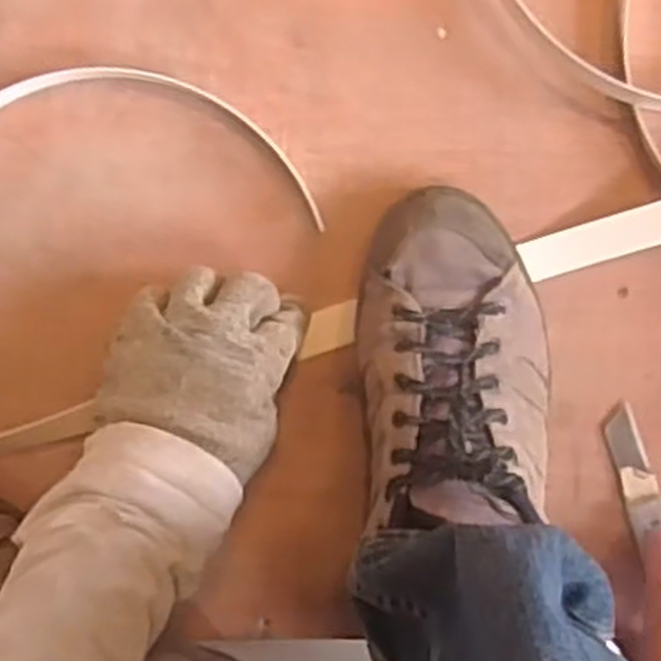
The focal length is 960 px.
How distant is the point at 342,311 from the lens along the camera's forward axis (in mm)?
540

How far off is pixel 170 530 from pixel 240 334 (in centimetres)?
9.9

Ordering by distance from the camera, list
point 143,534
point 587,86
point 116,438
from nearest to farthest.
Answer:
point 143,534 → point 116,438 → point 587,86

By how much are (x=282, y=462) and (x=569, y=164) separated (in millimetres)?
233

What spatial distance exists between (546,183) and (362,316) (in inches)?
5.16

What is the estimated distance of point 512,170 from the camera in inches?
20.98

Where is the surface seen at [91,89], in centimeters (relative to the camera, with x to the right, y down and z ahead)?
(-12.6, -12.9, 52.0)

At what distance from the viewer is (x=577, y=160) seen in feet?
1.753

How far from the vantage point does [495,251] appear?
0.497 metres

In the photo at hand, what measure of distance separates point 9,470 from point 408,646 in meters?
0.262

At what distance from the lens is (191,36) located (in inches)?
20.35

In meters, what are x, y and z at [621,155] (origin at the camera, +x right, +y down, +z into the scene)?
(0.165, -0.099, 0.533)

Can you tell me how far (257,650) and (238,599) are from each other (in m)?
0.201

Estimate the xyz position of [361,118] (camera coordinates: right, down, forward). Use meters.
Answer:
(0.018, -0.117, 0.530)

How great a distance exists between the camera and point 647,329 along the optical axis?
1.784ft

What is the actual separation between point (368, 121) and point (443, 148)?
0.044m

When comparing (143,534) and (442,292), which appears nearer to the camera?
(143,534)

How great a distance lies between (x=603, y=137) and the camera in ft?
1.748

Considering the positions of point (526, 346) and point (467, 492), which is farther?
point (526, 346)

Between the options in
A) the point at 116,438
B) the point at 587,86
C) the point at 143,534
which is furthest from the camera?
the point at 587,86

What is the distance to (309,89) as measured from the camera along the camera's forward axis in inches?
20.73

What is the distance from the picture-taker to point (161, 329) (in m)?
0.465
